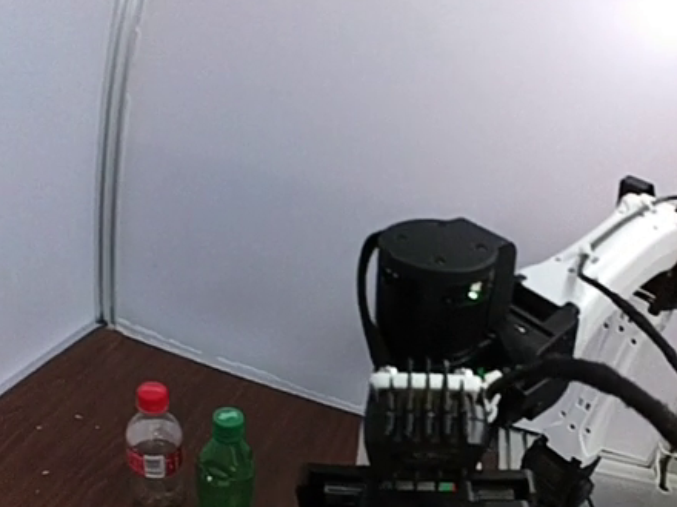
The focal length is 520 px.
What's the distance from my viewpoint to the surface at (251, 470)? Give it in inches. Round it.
19 in.
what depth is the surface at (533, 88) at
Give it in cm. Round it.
62 cm.
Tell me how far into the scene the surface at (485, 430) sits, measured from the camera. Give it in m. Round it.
0.13 m.
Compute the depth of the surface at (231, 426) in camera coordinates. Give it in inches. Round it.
18 in.
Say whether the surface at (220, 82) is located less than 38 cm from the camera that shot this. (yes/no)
No.
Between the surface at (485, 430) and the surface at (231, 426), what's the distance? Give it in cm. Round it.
36 cm.
